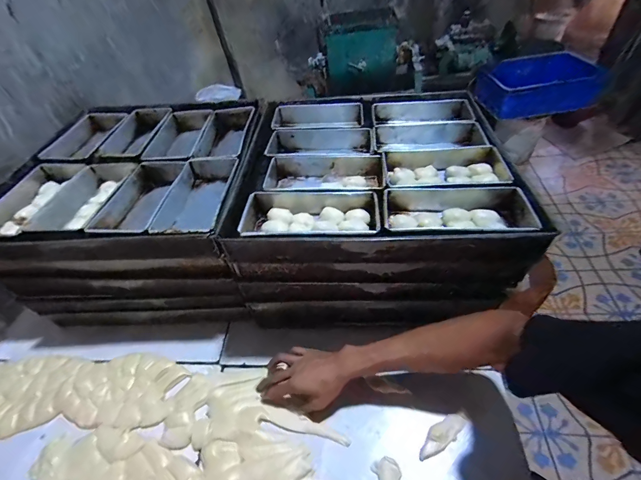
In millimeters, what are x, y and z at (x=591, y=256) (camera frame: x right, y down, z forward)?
(1439, 90, 1742)

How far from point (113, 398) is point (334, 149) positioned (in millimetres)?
638

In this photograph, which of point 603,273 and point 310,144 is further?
point 603,273

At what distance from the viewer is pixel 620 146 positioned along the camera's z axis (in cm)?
214.7

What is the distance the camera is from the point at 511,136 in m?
2.186

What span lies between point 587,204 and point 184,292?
2.309m

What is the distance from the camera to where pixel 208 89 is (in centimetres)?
223.5

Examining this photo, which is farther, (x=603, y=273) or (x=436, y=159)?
(x=603, y=273)

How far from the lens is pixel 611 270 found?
5.515 feet

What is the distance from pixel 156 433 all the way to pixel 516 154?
8.767 ft

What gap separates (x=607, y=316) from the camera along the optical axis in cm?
150.1

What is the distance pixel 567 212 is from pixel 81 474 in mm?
2477

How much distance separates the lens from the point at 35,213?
0.601 m

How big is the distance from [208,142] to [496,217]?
584 millimetres

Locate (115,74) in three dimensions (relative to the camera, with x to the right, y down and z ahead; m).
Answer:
(-0.951, -0.770, 1.524)

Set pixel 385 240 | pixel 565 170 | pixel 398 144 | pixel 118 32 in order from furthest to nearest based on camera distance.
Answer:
pixel 565 170
pixel 118 32
pixel 398 144
pixel 385 240

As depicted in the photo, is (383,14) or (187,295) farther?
(383,14)

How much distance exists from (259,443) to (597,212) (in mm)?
2238

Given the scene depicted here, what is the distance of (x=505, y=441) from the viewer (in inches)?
19.27

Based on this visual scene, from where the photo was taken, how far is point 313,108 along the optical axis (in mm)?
772

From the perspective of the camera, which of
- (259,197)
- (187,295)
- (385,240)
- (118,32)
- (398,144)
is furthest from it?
(118,32)

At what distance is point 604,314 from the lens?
58.66 inches

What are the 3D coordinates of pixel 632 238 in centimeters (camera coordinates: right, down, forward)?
(165.7, -0.6, 174.0)
